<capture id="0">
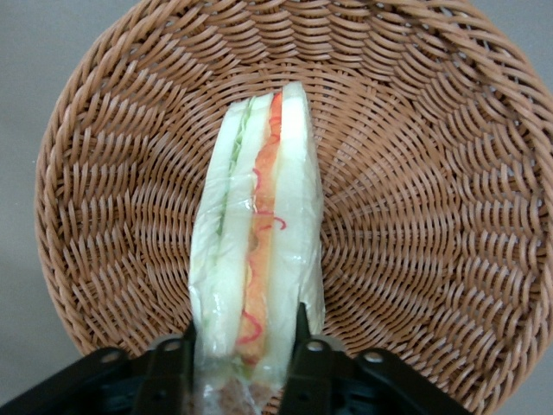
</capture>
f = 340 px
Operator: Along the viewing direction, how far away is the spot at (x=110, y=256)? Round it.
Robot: 23 cm
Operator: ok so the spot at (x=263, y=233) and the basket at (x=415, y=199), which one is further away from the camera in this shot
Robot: the basket at (x=415, y=199)
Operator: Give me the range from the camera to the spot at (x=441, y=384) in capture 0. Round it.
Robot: 20 cm
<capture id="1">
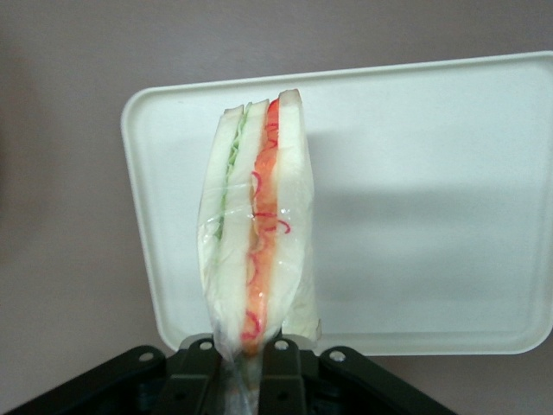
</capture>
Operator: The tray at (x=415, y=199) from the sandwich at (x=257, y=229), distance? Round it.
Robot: 21 cm
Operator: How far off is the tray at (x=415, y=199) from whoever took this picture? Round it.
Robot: 30 cm
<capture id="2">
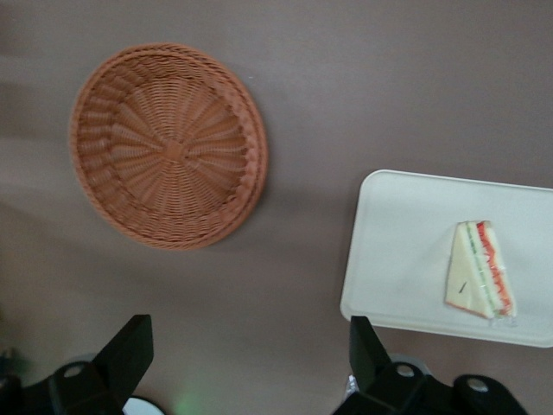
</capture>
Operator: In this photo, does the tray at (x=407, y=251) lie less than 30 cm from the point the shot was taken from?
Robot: no
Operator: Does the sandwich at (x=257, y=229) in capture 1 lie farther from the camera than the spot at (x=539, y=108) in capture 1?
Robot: no
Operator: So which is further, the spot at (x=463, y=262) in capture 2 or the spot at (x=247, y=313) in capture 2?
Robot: the spot at (x=247, y=313) in capture 2
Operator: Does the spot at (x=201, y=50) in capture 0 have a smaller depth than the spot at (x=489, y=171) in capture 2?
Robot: yes
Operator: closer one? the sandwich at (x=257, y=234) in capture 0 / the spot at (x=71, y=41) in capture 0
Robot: the sandwich at (x=257, y=234) in capture 0
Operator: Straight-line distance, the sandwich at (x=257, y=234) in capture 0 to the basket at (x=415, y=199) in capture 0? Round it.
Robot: 12 cm
